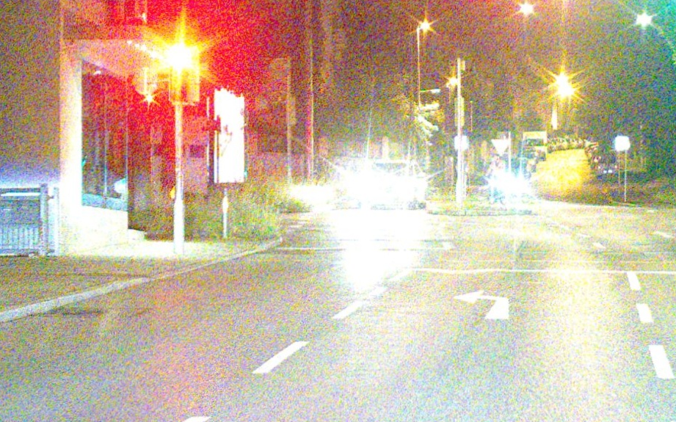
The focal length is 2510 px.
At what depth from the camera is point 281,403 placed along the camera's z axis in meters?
16.0

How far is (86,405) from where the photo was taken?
1601 centimetres

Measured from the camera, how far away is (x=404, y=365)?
1923 cm

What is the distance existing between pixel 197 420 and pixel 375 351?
5470 millimetres

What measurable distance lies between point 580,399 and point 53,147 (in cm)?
2154

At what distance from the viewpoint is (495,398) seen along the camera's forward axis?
54.2 ft

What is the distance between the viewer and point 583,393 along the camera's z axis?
16848 millimetres

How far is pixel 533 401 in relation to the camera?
640 inches

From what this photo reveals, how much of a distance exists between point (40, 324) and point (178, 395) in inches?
287

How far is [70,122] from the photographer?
3711 cm

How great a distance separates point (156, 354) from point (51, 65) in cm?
1776

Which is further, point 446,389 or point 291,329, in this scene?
point 291,329

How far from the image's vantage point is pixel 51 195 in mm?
37188

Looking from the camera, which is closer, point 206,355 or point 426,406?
point 426,406

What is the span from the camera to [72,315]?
82.2 feet

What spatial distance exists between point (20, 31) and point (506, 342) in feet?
58.4

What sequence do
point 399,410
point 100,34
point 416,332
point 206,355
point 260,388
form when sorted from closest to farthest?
1. point 399,410
2. point 260,388
3. point 206,355
4. point 416,332
5. point 100,34

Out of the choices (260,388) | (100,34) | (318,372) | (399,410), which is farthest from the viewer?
(100,34)

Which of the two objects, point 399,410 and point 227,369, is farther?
point 227,369

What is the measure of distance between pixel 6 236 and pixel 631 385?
21.2 m

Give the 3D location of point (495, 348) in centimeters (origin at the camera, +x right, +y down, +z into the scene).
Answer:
(130, 113, 2066)

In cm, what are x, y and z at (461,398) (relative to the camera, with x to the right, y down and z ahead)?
(81, 122, 1647)

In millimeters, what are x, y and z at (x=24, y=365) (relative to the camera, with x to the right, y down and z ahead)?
(-2349, 1149, 18986)
